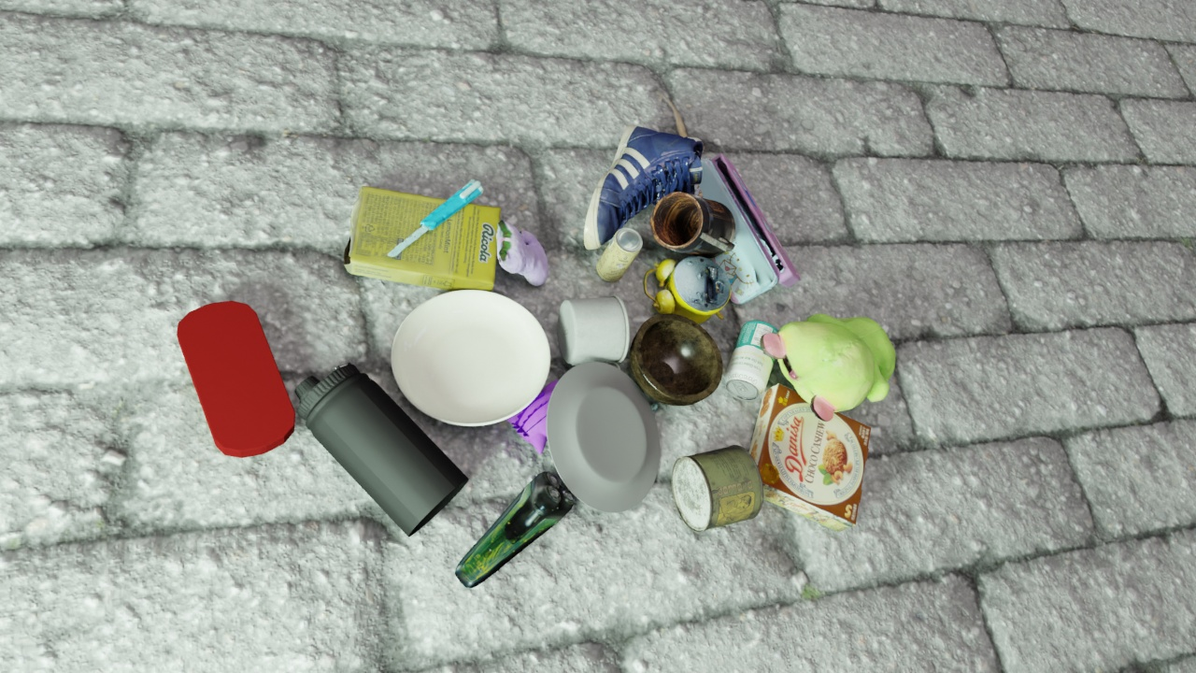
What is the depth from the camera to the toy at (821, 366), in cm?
111.9
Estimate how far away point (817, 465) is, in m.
1.077
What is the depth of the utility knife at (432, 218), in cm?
103.9
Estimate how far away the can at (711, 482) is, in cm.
101.1
